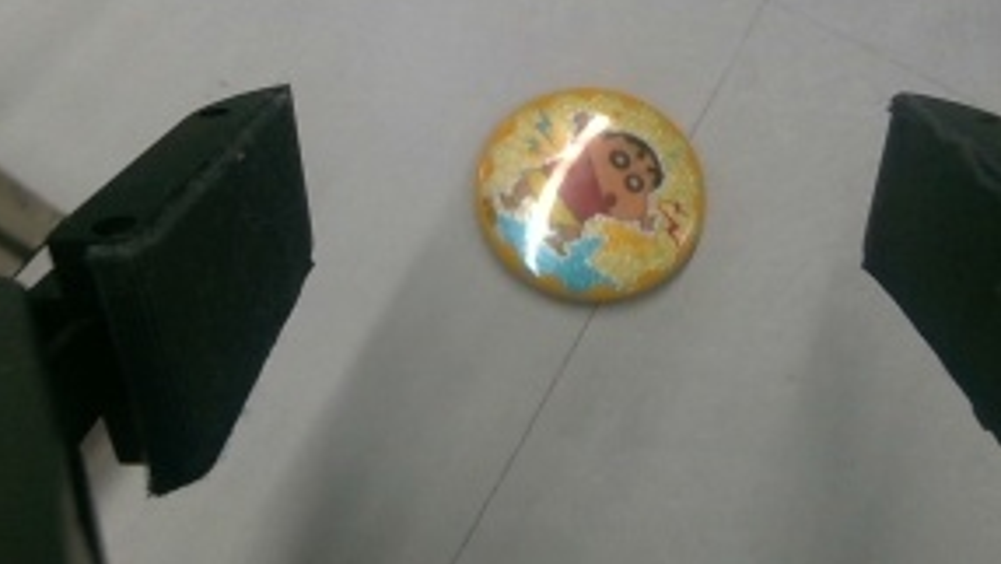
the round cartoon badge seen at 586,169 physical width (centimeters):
4.2
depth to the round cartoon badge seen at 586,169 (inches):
5.7
